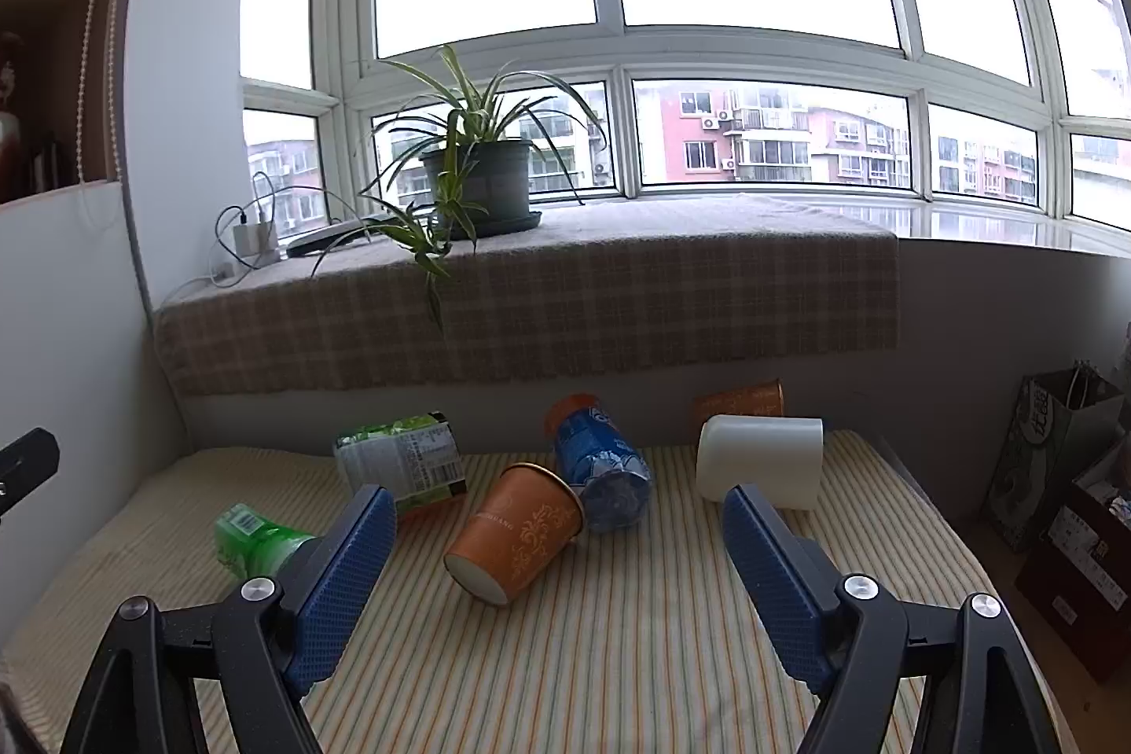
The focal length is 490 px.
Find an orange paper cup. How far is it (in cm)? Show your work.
Pixel: (527, 516)
Opposite edges: (481, 505), (546, 566)
Size in pixels = sqrt((546 - 481)^2 + (566 - 505)^2) = 89 px
Physical size: about 5.8 cm
Depth = focal length * physical size / size in pixels = 490 * 5.8 / 89 = 31.9 cm
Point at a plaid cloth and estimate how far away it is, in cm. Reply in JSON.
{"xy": [676, 281], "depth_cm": 44.5}
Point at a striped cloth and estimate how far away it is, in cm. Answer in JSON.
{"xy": [623, 711], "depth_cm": 21.0}
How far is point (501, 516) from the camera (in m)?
0.297
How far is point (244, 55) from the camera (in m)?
0.695
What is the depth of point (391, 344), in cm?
48.7
